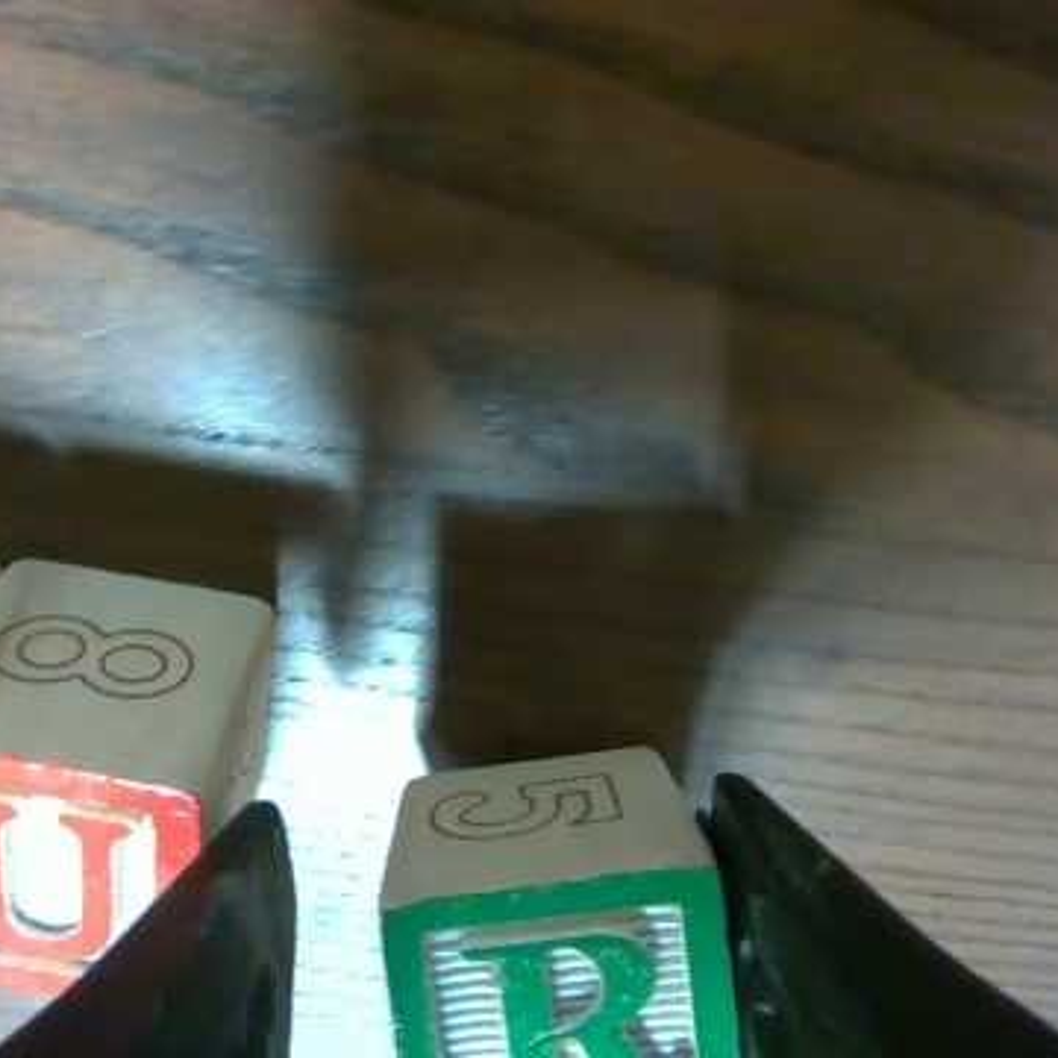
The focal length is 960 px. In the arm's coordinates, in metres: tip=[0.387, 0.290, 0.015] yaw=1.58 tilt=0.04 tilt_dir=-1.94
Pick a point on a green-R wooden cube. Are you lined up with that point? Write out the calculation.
Green-R wooden cube: at (556, 953)
Spot straight below the gripper: (470, 874)
Error right in the image ≈ 0.008 m
Error up in the image ≈ 0.003 m
Image right, in the arm's axes = (cos(yaw), sin(yaw)) = (cos(1.58), sin(1.58)) = (-0.009, 1.000)
Image up, in the arm's axes = (-sin(yaw), cos(yaw)) = (-1.000, -0.009)
Move = error right × image right + error up × image up = 0.008 × (-0.009, 1.000) + 0.003 × (-1.000, -0.009) = (-0.003, 0.008) m
Target = tip + move = (0.387, 0.290) + (-0.003, 0.008) = (0.384, 0.298) m
Distance to move = √((-0.003)² + 0.008²) = 0.009 m
Lined up (within 0.02 m)? 0.009 < 0.02, so yes
